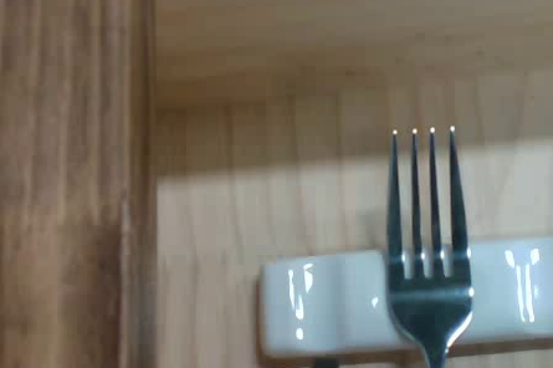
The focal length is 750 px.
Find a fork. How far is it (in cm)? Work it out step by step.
Pixel: (429, 306)
Endpoints: (391, 310), (471, 306)
Size in pixels = √((471 − 391)² + (310 − 306)²) = 80 px
True size ≈ 2.7 cm
Distance = focal length × true size / size in pixels = 750 × 2.7 / 80 = 25.3 cm
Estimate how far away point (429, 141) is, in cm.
28.1
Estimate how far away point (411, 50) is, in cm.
26.7
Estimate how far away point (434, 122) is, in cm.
28.4
